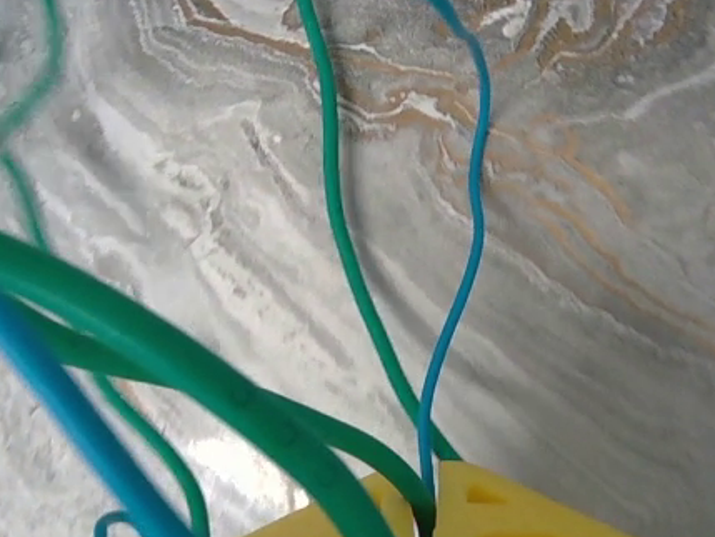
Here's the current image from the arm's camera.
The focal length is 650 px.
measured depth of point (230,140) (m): 0.14
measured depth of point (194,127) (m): 0.14
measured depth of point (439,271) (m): 0.12
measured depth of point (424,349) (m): 0.12
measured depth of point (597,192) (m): 0.11
